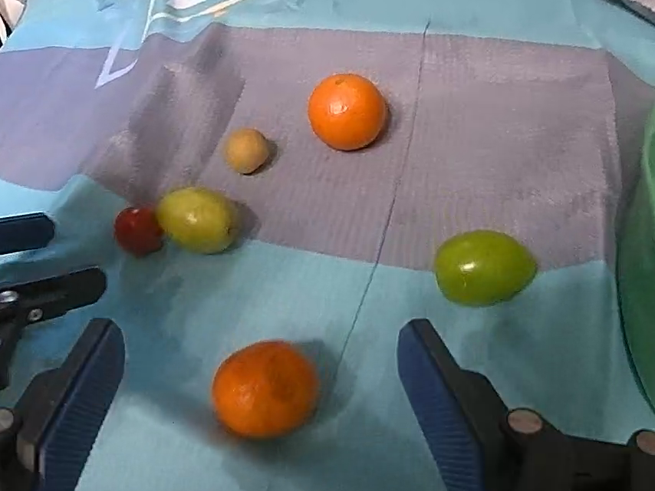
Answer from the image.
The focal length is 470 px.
As the crow flies, the red tomato at 138,232 to the yellow-green fruit at 202,221 is 4.0 centimetres.
Physically, the yellow-green fruit at 202,221 is about 4.6 centimetres in length.
The yellow-green fruit at 202,221 measures 3.3 centimetres across.
